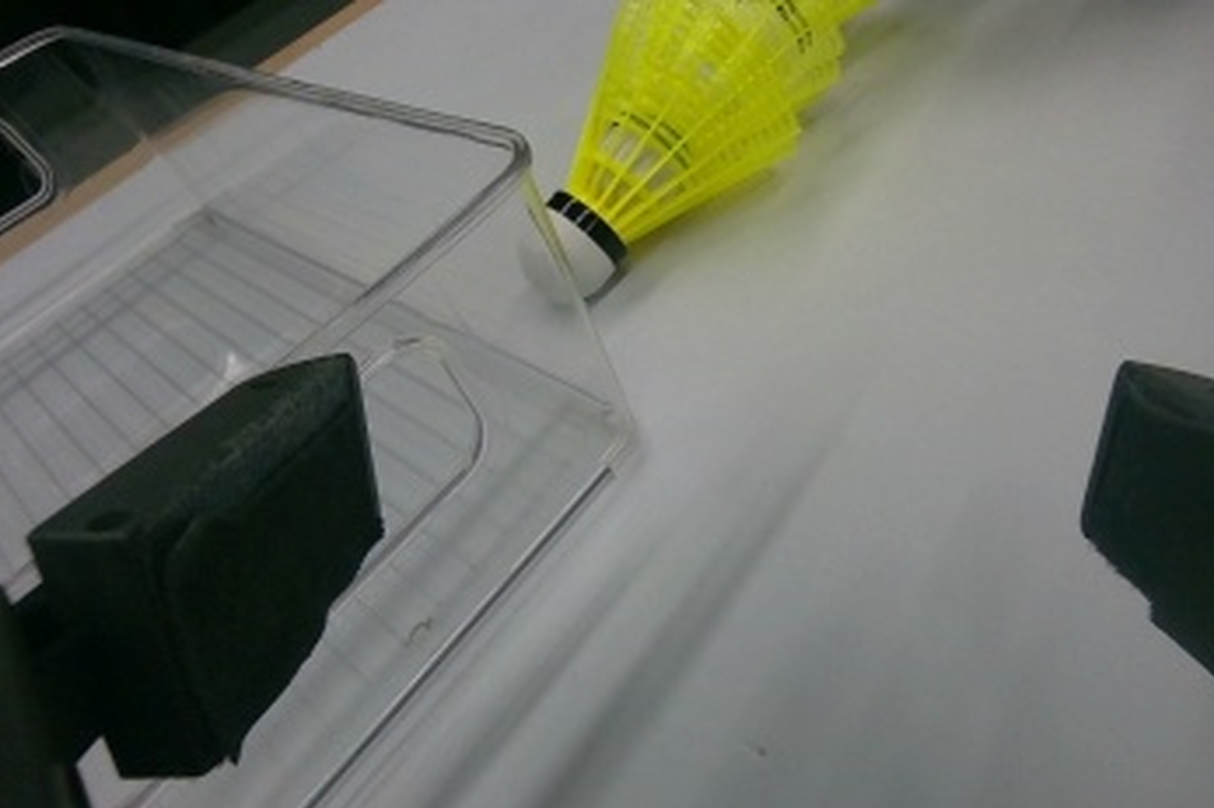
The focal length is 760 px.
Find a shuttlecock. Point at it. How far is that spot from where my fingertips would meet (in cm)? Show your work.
Where the fingertips would meet: pixel (744, 463), depth ≈ 11.2 cm
Shuttlecock: pixel (718, 64), depth ≈ 20.7 cm
Ahead = object depth − fingertip depth = 20.7 − 11.2 = 9.5 cm
Right of the fingertips ≈ 0.2 cm
Down from the fingertips ≈ -10.3 cm
Straight-line distance = √(ahead² + right² + down²) = √(9.5² + 0.2² + (-10.3)²) = 14.0 cm
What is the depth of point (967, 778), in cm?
12.0
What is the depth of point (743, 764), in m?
0.13
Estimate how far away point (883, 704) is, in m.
0.13
